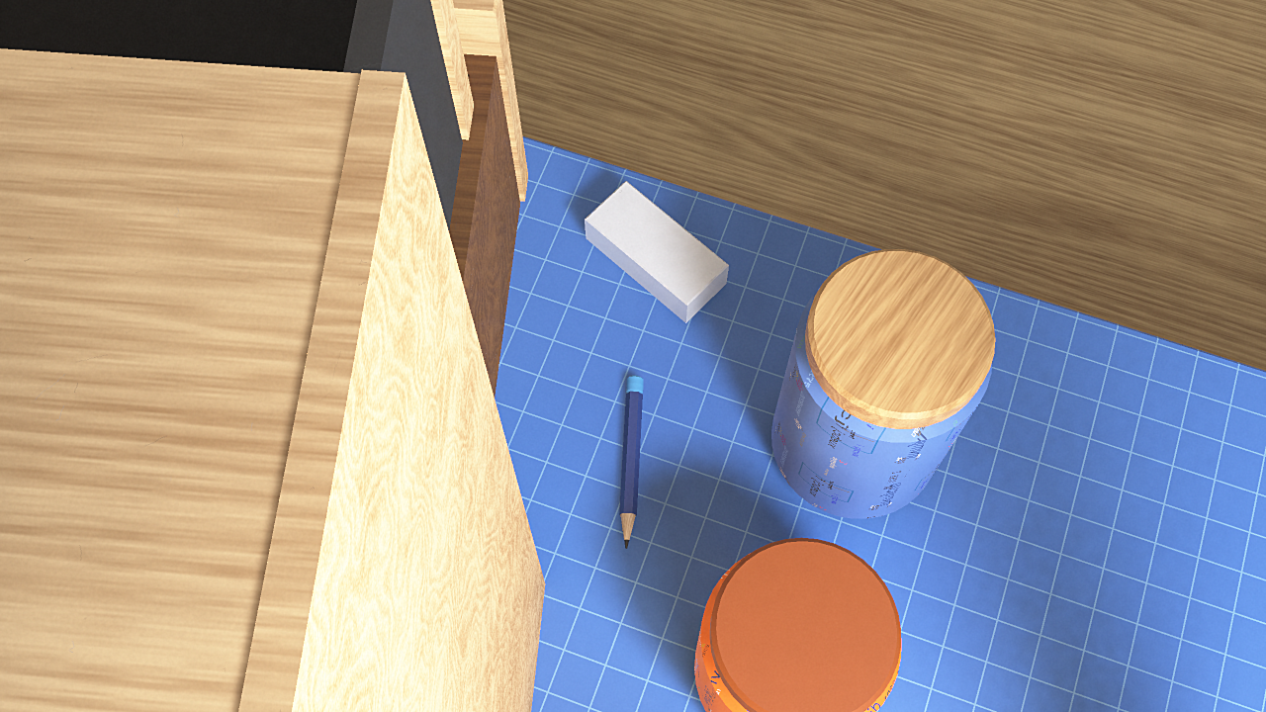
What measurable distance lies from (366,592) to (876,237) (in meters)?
1.338

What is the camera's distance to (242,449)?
228 millimetres

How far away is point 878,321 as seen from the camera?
1.771 feet

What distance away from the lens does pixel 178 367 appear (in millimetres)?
234

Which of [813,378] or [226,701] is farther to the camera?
[813,378]

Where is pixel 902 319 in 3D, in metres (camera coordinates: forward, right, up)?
(0.540, 0.107, 0.014)

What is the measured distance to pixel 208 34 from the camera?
1.157ft

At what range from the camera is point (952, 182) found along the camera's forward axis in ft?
5.149

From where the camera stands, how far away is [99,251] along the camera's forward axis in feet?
0.796

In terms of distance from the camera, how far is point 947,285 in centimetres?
54.6

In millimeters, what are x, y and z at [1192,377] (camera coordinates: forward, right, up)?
(676, 277, -11)

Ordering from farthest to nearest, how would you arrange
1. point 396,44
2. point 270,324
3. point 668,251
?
1. point 668,251
2. point 396,44
3. point 270,324

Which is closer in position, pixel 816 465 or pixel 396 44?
pixel 396 44

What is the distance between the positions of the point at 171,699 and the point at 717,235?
52.2 cm

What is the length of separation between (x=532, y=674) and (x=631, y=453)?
11.5cm

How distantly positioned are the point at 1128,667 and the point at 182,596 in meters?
0.511

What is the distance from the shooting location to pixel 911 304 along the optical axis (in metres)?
0.543
